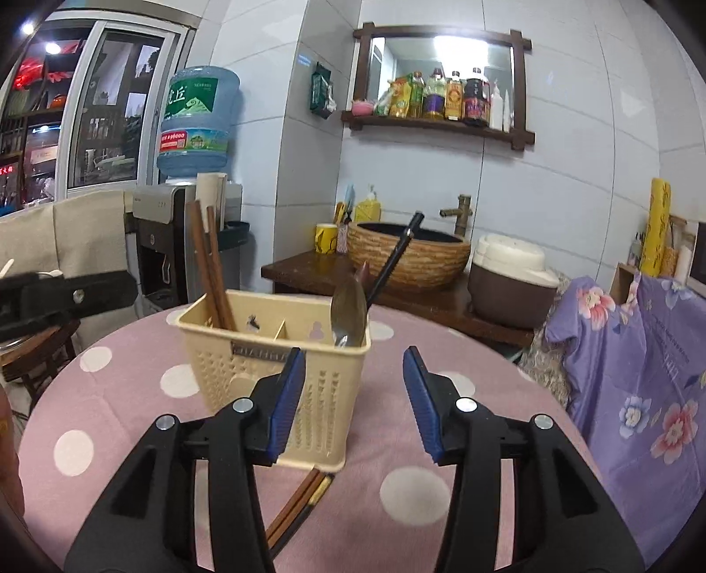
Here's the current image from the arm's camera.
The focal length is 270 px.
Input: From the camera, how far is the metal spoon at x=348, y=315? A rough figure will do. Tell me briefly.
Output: 197 millimeters.
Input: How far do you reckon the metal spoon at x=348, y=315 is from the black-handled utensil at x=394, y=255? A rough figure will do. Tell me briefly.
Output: Around 61 millimeters, point to point.
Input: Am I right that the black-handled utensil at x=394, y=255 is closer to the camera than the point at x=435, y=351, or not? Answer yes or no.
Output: Yes.
